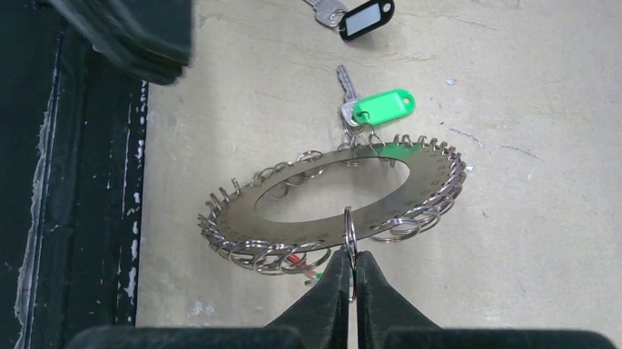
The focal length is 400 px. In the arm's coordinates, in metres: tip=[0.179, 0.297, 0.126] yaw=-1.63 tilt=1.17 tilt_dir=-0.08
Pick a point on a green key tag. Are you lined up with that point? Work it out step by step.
Green key tag: at (389, 105)
Where the gripper would land, going straight down: (347, 288)
Offset right in the picture ≈ 0.028 m
Offset up in the picture ≈ 0.128 m
Picture right, in the arm's axes = (cos(yaw), sin(yaw)) = (cos(-1.63), sin(-1.63)) = (-0.059, -0.998)
Picture up, in the arm's axes = (-sin(yaw), cos(yaw)) = (0.998, -0.059)
Move = offset right × picture right + offset up × picture up = 0.028 × (-0.059, -0.998) + 0.128 × (0.998, -0.059) = (0.126, -0.035) m
New position = tip + move = (0.179, 0.297) + (0.126, -0.035) = (0.305, 0.262) m
Distance to move = √(0.126² + (-0.035)²) = 0.131 m
Lined up (within 0.02 m)? 0.131 ≥ 0.02, so no
